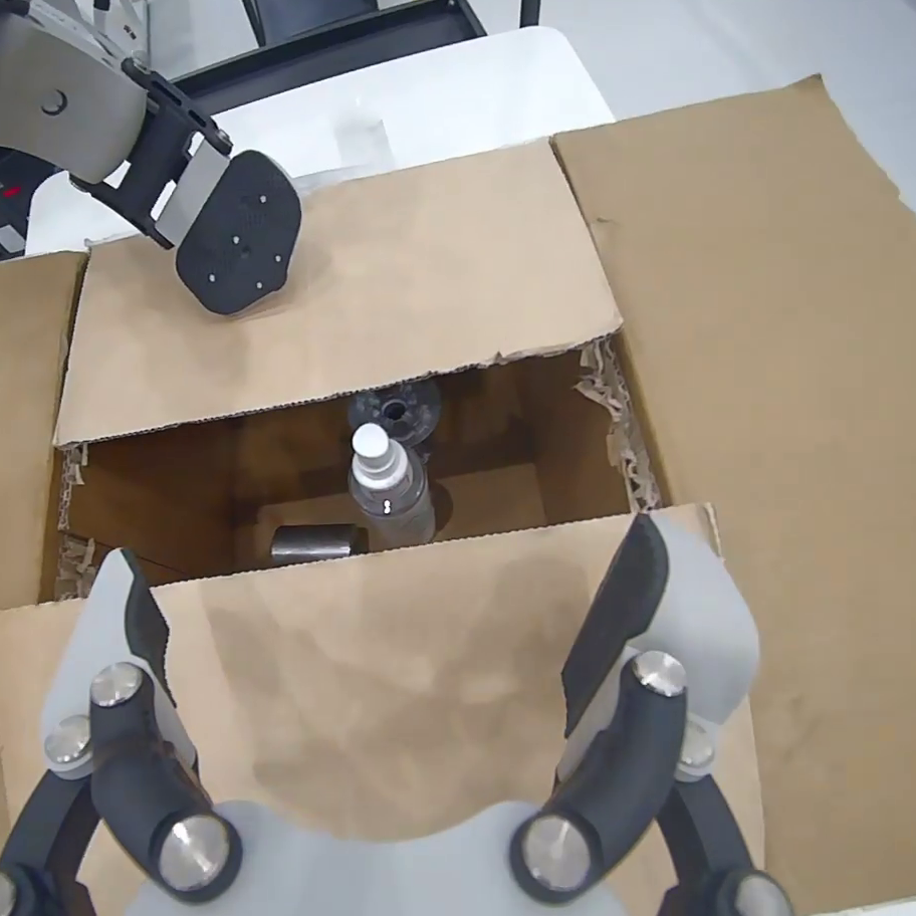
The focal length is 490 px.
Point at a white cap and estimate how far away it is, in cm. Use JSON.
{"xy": [388, 480], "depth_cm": 23.2}
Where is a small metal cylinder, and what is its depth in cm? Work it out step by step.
Pixel: (311, 542)
Opposite edges: (271, 546), (367, 536)
Size in pixels = √((367 − 271)² + (546 − 536)²) = 97 px
Physical size ≈ 6.2 cm
Distance from the camera = focal length × physical size / size in pixels = 490 × 6.2 / 97 = 31.3 cm
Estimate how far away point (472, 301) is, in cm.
18.8
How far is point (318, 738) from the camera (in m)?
0.149
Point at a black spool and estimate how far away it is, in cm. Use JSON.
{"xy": [395, 408], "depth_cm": 29.5}
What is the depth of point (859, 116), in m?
1.064
